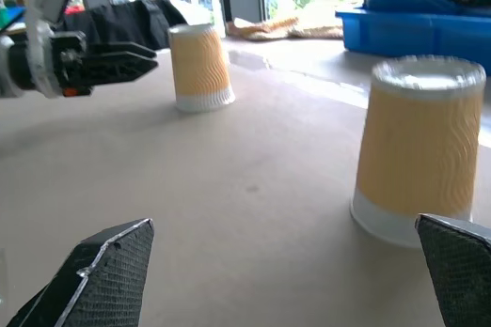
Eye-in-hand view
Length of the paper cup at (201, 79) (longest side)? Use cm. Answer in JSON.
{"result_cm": 9}
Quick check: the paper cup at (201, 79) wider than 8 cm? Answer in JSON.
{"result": false}
